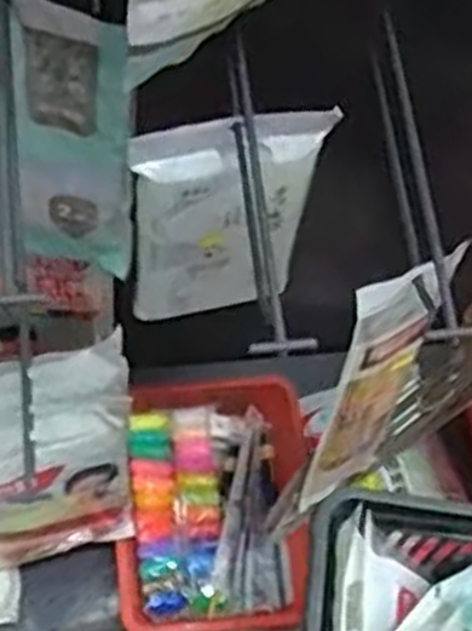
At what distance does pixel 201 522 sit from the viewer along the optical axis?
114.0 cm

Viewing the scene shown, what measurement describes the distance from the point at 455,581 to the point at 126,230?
1.220 feet

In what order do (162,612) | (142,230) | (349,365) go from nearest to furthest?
(349,365)
(142,230)
(162,612)

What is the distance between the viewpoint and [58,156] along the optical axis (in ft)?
2.135

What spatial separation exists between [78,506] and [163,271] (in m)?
0.286

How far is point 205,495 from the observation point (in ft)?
3.796

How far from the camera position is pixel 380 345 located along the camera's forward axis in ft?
2.151

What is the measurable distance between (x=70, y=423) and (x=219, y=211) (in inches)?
9.43

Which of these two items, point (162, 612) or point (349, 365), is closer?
point (349, 365)

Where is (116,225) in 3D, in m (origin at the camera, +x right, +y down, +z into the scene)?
(-0.094, -0.069, 0.727)

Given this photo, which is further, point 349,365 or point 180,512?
point 180,512

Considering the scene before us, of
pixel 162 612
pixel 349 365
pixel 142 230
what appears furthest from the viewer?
pixel 162 612

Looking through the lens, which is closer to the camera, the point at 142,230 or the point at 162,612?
the point at 142,230

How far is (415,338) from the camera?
679 mm

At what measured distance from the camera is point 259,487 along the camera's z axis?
121.0cm

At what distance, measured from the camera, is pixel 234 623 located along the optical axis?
109.3 cm

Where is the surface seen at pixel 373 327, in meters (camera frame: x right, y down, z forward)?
(0.091, 0.009, 0.620)

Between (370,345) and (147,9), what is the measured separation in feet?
0.876

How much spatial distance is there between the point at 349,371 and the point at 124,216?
0.212 m

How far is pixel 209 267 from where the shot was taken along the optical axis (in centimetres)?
78.4

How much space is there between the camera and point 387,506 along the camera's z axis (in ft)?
2.239

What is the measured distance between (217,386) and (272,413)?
0.274 ft

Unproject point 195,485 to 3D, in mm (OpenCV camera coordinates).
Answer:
(-52, 219, 1160)
